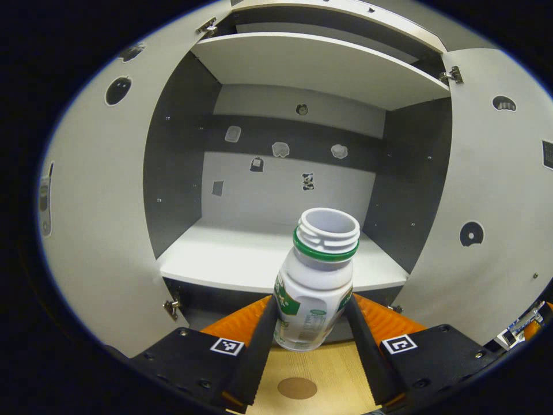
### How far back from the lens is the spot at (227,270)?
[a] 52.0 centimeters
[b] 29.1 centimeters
[b] 29.1 centimeters

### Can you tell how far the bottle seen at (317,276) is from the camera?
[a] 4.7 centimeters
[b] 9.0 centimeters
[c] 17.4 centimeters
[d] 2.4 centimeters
[b] 9.0 centimeters

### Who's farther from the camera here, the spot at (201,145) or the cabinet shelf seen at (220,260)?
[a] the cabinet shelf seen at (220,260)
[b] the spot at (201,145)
[b] the spot at (201,145)

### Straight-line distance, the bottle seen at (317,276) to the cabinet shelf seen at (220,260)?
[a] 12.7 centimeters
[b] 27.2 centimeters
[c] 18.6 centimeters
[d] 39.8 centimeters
[b] 27.2 centimeters

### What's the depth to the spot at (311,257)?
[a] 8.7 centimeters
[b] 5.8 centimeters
[a] 8.7 centimeters

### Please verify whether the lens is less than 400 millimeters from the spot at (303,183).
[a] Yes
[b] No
[b] No

